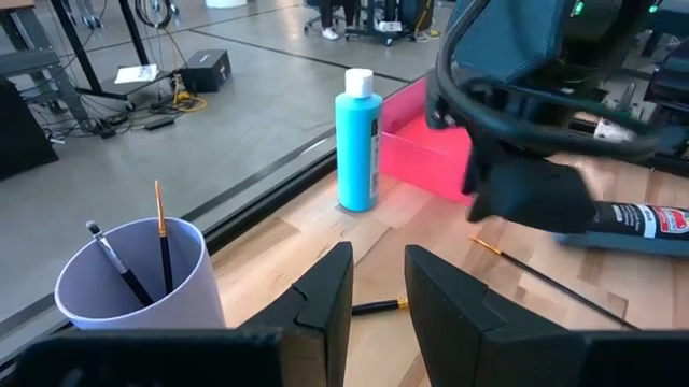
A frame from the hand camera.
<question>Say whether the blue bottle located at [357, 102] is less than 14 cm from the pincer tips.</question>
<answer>No</answer>
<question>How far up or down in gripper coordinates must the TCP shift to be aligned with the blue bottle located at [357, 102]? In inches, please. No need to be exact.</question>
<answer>Up: 1 in</answer>
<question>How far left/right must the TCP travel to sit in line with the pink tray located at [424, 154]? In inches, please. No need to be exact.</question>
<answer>Right: 3 in</answer>
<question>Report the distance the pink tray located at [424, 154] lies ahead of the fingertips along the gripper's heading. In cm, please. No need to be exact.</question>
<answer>32 cm</answer>
